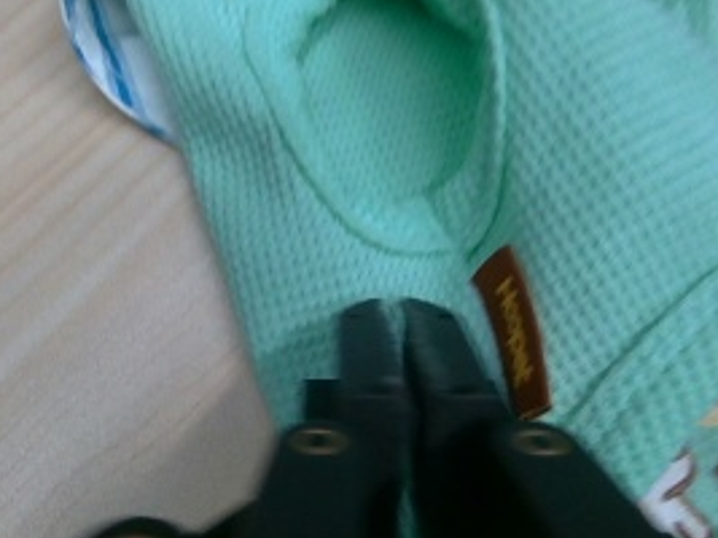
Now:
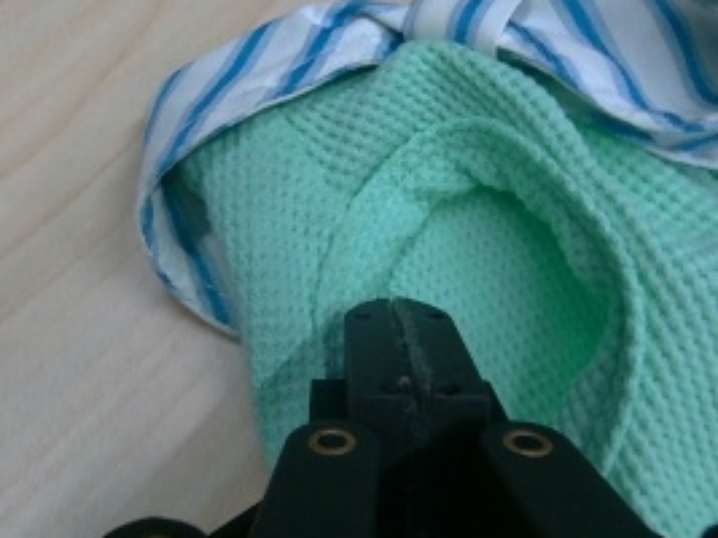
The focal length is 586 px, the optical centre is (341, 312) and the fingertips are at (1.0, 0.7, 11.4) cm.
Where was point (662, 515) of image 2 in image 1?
[456, 297]
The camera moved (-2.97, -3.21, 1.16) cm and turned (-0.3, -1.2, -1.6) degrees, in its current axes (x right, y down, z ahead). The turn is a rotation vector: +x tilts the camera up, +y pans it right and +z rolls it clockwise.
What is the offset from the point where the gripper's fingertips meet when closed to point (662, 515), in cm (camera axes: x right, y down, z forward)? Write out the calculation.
Match in image 1: (456, 297)
Lens distortion: small
Without the rotation = (456, 297) rotated by (0.3, 1.2, 1.6) degrees = (469, 297)
Shift in y = 297 − 515 = -218 px
Pixels from centre = 297 − 312 = -15 px
Depth = (focal length × move down − pixels from centre × move ahead) ÷ shift = (586 × (-3.21) − (-15) × 1.16) ÷ (-218) = (-1881.06 − (-17.4)) ÷ (-218) = -1863.66 ÷ (-218) = 8.5 cm
Right of the camera = (x − centre x) × depth ÷ focal length = (662 − 341) × 8.5 ÷ 586 = 4.7 cm
Down from the camera = (y − centre y) × depth ÷ focal length = (515 − 312) × 8.5 ÷ 586 = 2.9 cm
From the fingertips = (right, down, depth) − fingertips = (4.7, 2.9, 8.5) − (1.0, 0.7, 11.4) = (3.7, 2.2, -2.9) cm
Between the fingers? maybe
